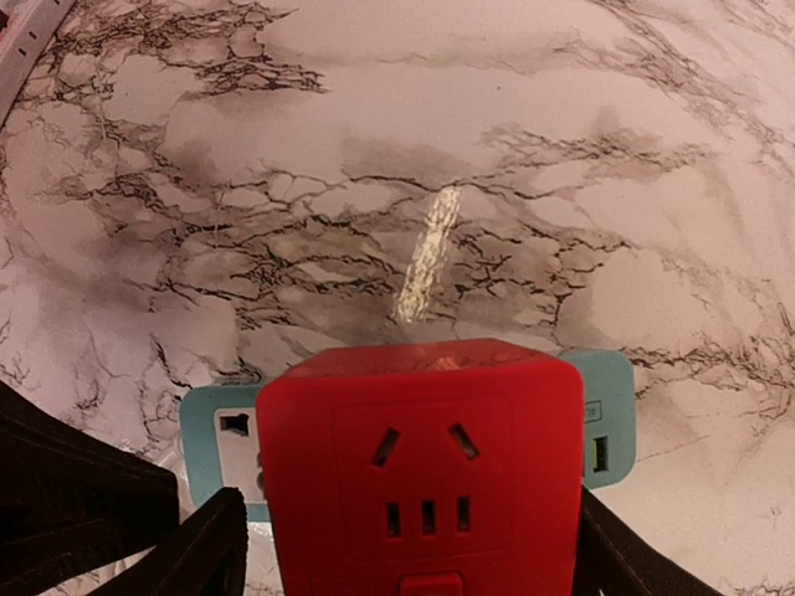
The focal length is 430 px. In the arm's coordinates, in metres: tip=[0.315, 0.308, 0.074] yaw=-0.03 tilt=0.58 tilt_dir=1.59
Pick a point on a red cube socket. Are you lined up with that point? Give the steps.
Red cube socket: at (424, 462)
Where the gripper would land: (392, 512)
Error right in the image: about 0.005 m
Error up in the image: about 0.019 m
Image right, in the arm's axes = (cos(yaw), sin(yaw)) = (cos(-0.03), sin(-0.03)) = (1.000, -0.030)
Image up, in the arm's axes = (-sin(yaw), cos(yaw)) = (0.030, 1.000)
Move = error right * image right + error up * image up = 0.005 * (1.000, -0.030) + 0.019 * (0.030, 1.000) = (0.006, 0.019) m
Goal = tip + move = (0.315, 0.308) + (0.006, 0.019) = (0.321, 0.327) m
Length of the move = sqrt(0.006^2 + 0.019^2) = 0.01992 m
Lined up (within 0.02 m)? 0.01992 < 0.02, so yes
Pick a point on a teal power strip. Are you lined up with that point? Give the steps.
Teal power strip: at (605, 371)
Where the gripper would land: (392, 512)
Error right in the image: about 0.071 m
Error up in the image: about 0.029 m
Image right, in the arm's axes = (cos(yaw), sin(yaw)) = (cos(-0.03), sin(-0.03)) = (1.000, -0.030)
Image up, in the arm's axes = (-sin(yaw), cos(yaw)) = (0.030, 1.000)
Move = error right * image right + error up * image up = 0.071 * (1.000, -0.030) + 0.029 * (0.030, 1.000) = (0.072, 0.027) m
Goal = tip + move = (0.315, 0.308) + (0.072, 0.027) = (0.387, 0.335) m
Length of the move = sqrt(0.072^2 + 0.027^2) = 0.077 m
Lined up (within 0.02 m)? 0.077 >= 0.02, so no
